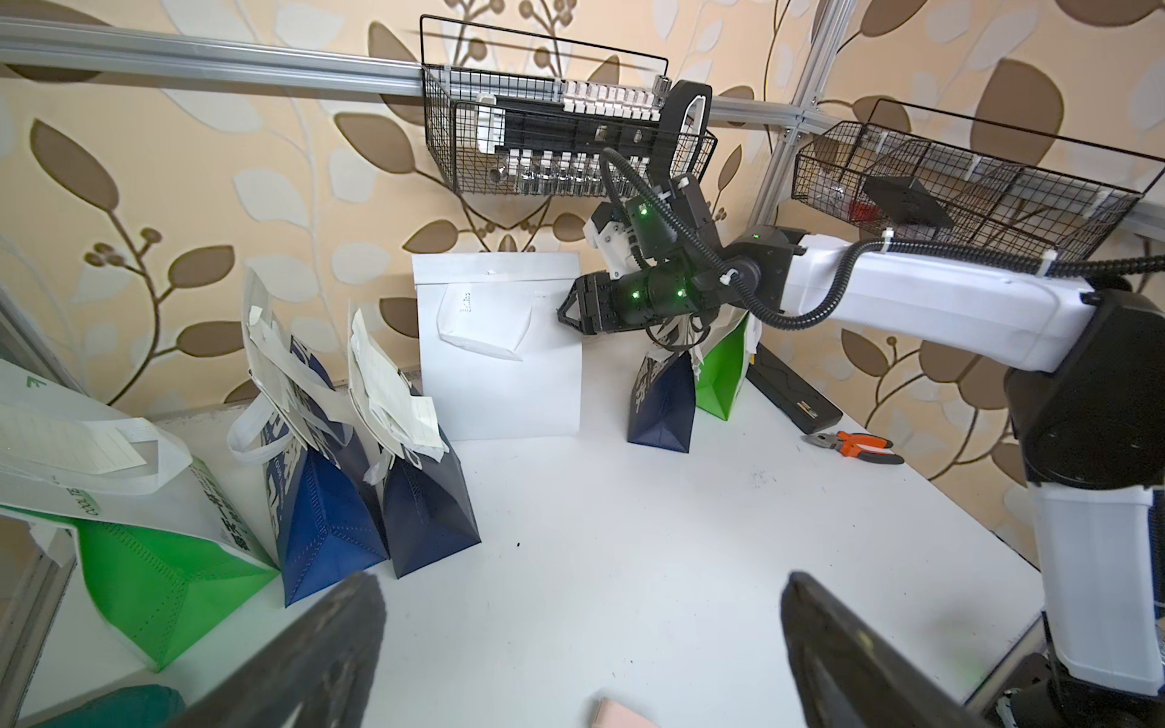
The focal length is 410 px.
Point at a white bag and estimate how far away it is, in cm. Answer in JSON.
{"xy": [499, 352], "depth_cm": 57.4}
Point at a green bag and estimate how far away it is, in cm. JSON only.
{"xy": [726, 362], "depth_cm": 68.8}
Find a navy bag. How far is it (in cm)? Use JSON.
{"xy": [665, 383], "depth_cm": 59.7}
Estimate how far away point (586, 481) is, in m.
0.58
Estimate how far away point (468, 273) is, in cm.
55.2
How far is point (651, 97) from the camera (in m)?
0.52
